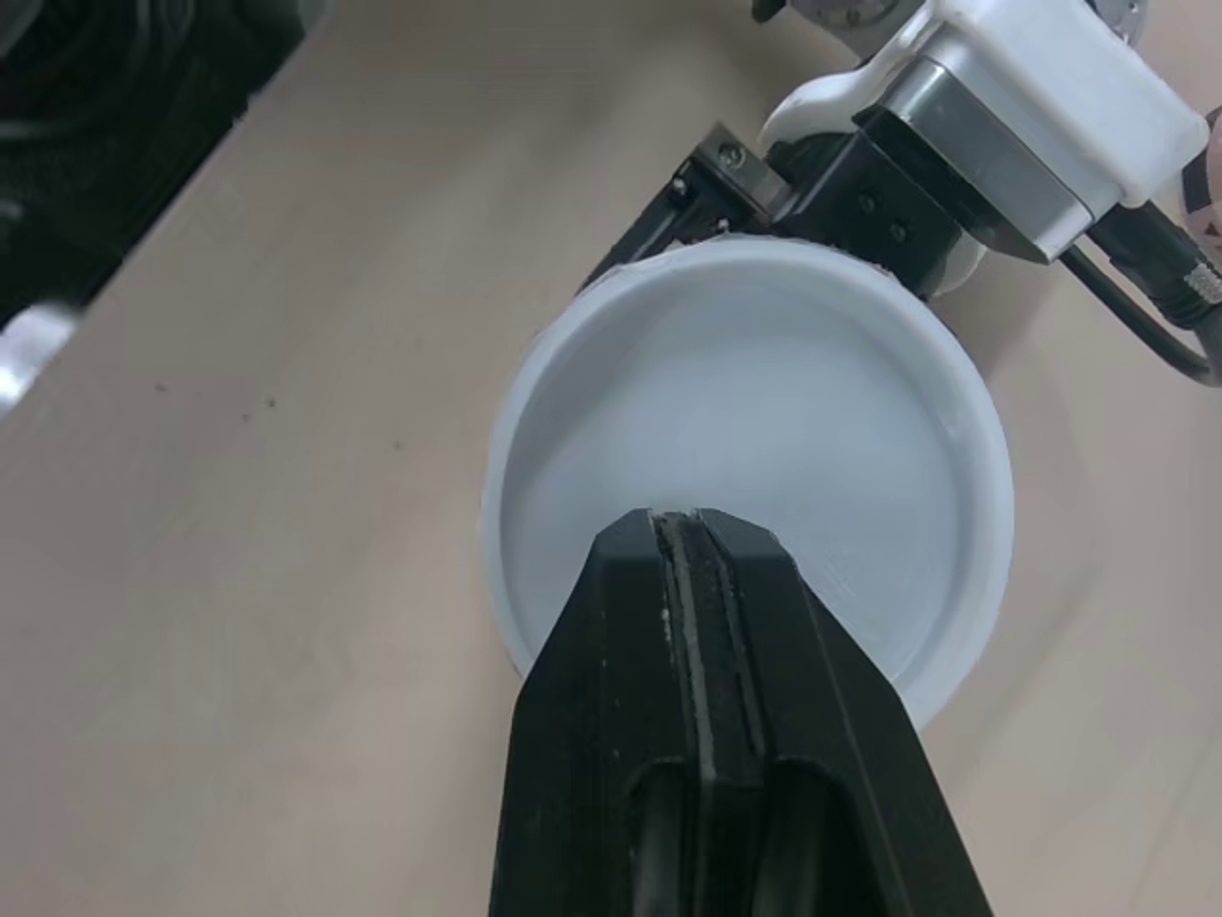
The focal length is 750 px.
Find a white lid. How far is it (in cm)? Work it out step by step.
Position in the image: (762, 402)
Edges: (491, 435), (1013, 505)
Size in pixels = sqrt((1013 - 491)^2 + (505 - 435)^2) = 527 px
Real size ≈ 6.9 cm
Depth = focal length * real size / size in pixels = 750 * 6.9 / 527 = 9.8 cm
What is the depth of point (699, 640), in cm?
6.6
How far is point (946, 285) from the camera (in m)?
0.17
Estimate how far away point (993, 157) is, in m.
0.11
